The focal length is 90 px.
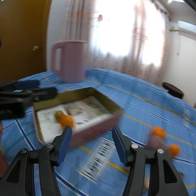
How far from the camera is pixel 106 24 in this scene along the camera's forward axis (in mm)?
900

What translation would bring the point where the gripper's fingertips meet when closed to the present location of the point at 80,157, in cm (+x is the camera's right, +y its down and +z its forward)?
(-2.3, 6.6, 1.8)

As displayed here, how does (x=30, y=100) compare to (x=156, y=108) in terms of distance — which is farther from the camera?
(x=156, y=108)

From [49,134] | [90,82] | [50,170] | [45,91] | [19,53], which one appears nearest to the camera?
[50,170]

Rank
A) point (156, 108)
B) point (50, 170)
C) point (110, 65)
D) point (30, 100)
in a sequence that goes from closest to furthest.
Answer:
point (50, 170) → point (30, 100) → point (156, 108) → point (110, 65)

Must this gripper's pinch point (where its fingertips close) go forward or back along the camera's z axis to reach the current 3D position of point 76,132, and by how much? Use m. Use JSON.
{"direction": "forward", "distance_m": 0.021}

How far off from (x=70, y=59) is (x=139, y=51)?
1367 millimetres

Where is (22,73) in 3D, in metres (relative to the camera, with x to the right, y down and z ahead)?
(-0.853, -0.298, 0.773)

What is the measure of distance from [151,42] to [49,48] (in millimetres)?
1748

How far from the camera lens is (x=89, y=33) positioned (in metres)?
0.869

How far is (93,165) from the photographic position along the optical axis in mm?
134

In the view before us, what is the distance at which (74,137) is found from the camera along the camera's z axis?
151mm

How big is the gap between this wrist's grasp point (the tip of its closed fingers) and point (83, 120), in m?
0.110

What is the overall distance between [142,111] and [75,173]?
28.4 centimetres

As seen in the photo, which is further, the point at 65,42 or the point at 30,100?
the point at 65,42

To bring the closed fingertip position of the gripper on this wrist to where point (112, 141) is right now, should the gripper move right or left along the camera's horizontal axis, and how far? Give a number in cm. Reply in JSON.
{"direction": "right", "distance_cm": 4.2}

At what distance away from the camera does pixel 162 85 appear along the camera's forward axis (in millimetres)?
1649

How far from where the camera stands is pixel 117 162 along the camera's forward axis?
0.467ft

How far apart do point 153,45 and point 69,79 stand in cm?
190.1

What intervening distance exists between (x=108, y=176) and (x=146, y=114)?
240 mm

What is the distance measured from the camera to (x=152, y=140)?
0.485ft

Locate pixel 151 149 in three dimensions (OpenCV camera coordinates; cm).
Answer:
(10.6, 9.6, 13.6)

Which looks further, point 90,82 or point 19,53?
point 19,53

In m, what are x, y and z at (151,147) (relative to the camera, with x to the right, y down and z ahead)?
(0.105, 0.092, 0.139)

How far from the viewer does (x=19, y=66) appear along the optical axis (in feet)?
2.342

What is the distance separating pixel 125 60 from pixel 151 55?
0.769 meters

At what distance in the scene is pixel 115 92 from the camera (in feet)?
1.313
